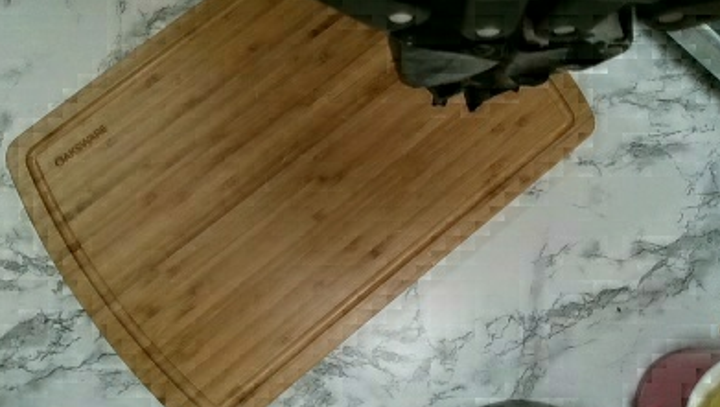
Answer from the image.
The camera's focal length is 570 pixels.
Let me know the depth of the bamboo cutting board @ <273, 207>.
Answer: Estimated at 0.449 meters.
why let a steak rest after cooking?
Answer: Resting helps the meat hold onto more of its juices when it's sliced.
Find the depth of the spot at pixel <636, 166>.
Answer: 0.473 meters or so.
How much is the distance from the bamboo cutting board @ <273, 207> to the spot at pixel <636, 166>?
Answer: Roughly 0.300 meters in a straight line.
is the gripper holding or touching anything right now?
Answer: It doesn't appear to be holding anything, though it's over the board and I can't tell if it's touching it.
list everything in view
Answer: A wooden cutting board, a marble-patterned surface, a black gripper, a pinkish-red object with something yellow at the bottom right, a dark object at the bottom edge, and a partly visible greyish object at the top right.
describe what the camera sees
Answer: A wrist or gripper camera looks down at a wooden cutting board lying at an angle on a white marble-patterned surface, with a dark gripper at the top of the frame.
